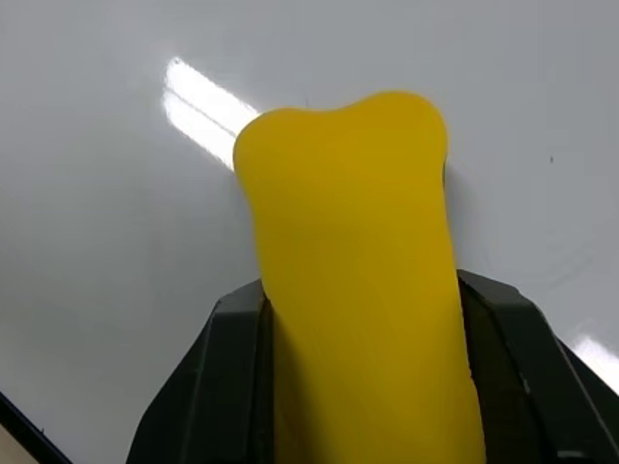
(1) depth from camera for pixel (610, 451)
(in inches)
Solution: 2.4 inches.
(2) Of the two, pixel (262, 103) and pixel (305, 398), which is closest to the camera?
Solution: Pixel (305, 398).
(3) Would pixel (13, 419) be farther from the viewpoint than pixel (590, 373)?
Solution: Yes.
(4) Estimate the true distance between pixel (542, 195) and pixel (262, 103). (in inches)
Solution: 2.4 inches.
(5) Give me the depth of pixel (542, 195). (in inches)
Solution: 4.4 inches.
